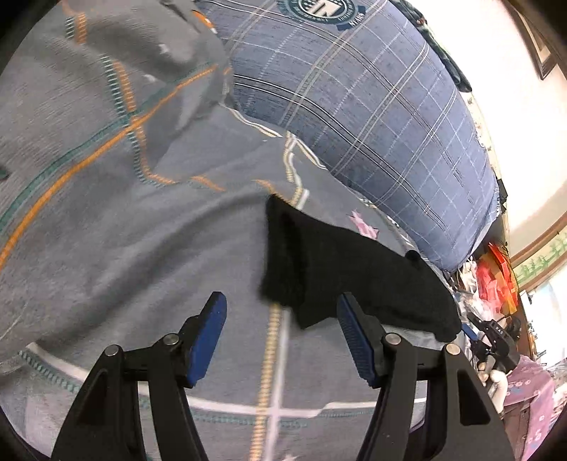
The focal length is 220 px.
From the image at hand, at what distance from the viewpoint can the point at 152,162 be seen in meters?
0.168

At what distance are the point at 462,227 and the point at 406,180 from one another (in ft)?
1.295

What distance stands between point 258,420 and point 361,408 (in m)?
0.121

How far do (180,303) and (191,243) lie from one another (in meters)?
0.047

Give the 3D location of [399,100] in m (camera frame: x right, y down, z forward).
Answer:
(0.259, -0.300, 0.357)

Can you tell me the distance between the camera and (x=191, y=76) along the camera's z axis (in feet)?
0.609

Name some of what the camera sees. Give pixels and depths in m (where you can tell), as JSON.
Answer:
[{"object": "black pants", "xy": [354, 279], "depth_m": 0.224}, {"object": "grey bed sheet", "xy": [124, 231], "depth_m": 0.116}, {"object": "blue checked pillow", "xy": [372, 117], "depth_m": 0.378}, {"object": "round emblem", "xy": [322, 9]}]

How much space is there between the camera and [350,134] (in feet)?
1.307

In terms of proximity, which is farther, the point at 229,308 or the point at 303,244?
the point at 303,244

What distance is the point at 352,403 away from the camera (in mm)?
158

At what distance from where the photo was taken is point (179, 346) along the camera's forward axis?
0.224 ft

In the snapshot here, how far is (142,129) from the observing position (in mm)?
135

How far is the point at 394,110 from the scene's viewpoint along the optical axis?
37.0 cm

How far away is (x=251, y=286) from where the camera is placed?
167mm

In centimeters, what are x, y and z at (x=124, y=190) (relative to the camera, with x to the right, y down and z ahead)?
(-11.8, -3.5, 13.1)

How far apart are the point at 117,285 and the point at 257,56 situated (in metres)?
0.397

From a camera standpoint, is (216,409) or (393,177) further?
(393,177)

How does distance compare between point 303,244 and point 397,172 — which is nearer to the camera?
point 303,244
